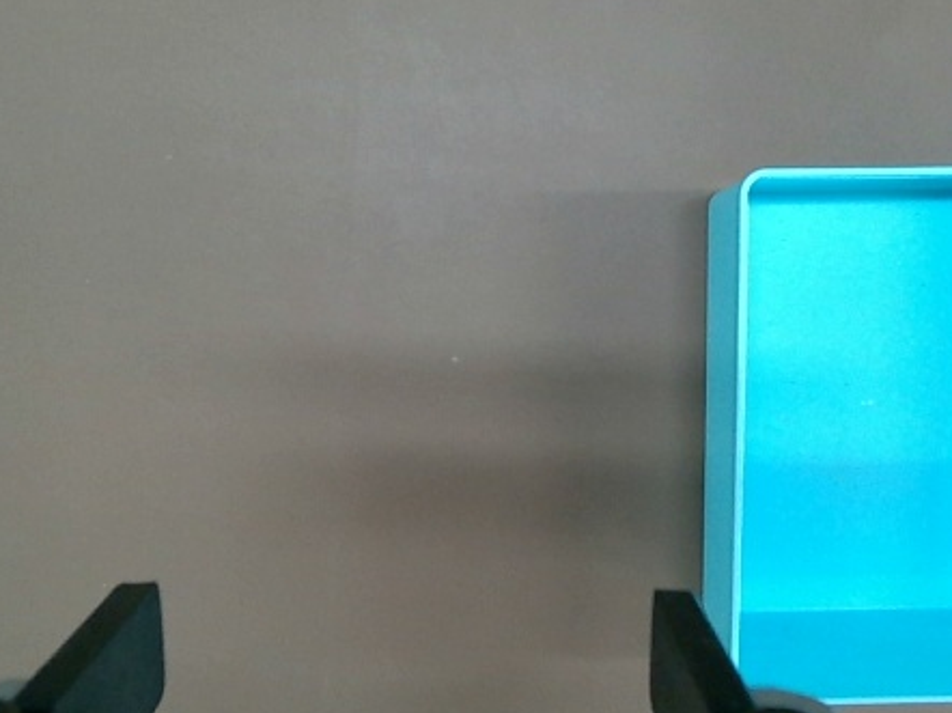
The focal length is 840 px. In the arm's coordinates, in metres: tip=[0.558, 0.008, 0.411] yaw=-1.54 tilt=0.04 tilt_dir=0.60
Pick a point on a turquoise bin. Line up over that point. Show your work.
Turquoise bin: at (724, 431)
Where the gripper would land: (463, 345)
Gap right in the image: about 0.166 m
Gap up in the image: about -0.048 m
Image right, in the arm's axes = (cos(yaw), sin(yaw)) = (cos(-1.54), sin(-1.54)) = (0.031, -1.000)
Image up, in the arm's axes = (-sin(yaw), cos(yaw)) = (1.000, 0.031)
Move = gap right * image right + gap up * image up = 0.166 * (0.031, -1.000) + (-0.048) * (1.000, 0.031) = (-0.043, -0.167) m
Target = tip + move = (0.558, 0.008) + (-0.043, -0.167) = (0.515, -0.159) m
Distance to move = sqrt((-0.043)^2 + (-0.167)^2) = 0.172 m
Lined up before moving (within 0.02 m)? 0.172 >= 0.02, so no
